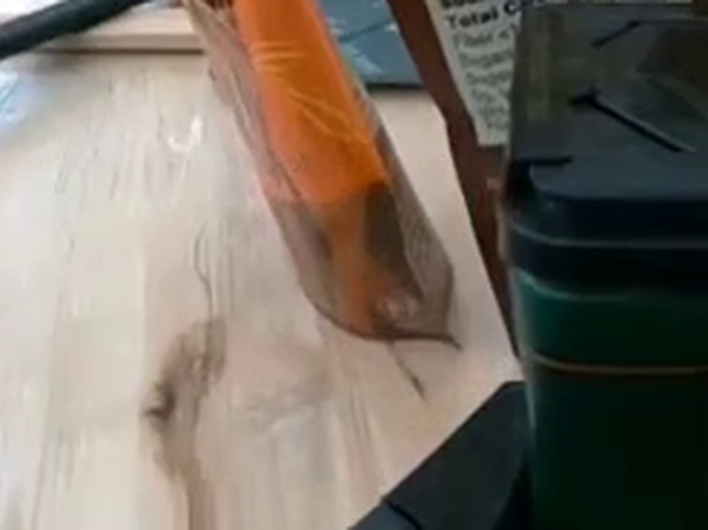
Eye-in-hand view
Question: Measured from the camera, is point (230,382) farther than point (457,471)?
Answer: Yes.

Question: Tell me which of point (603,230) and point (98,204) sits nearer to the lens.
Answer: Point (603,230).

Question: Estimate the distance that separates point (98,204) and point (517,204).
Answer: 0.222 metres.

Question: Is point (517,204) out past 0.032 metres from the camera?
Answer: Yes.

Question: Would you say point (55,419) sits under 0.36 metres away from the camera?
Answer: Yes.

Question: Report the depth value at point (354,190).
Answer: 0.168 metres.

